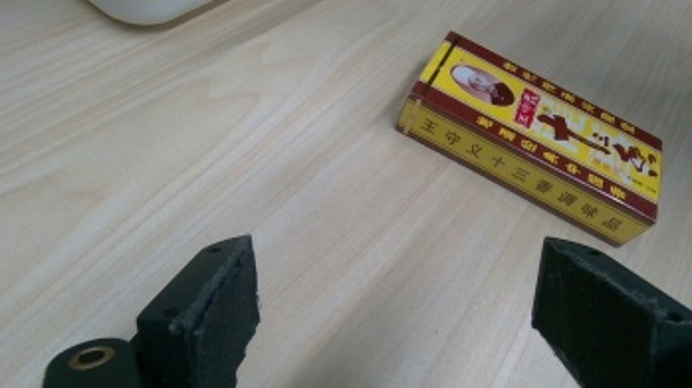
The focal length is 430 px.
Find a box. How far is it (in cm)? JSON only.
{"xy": [490, 113], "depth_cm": 19.0}
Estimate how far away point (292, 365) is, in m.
0.142
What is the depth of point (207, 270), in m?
0.080
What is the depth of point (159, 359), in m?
0.065
